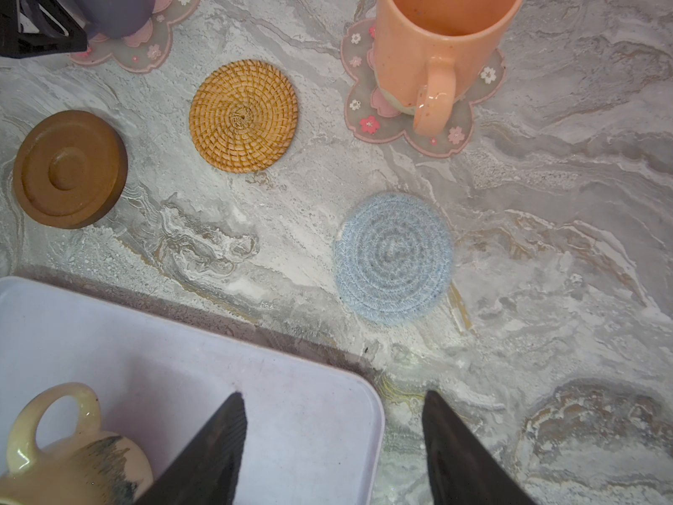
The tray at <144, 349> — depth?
25 centimetres
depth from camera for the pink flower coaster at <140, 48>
29 centimetres
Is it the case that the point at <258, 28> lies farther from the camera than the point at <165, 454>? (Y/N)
Y
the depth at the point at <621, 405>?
24 centimetres
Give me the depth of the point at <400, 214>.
25 centimetres
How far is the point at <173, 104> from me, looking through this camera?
28 centimetres
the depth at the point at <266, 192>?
27 centimetres
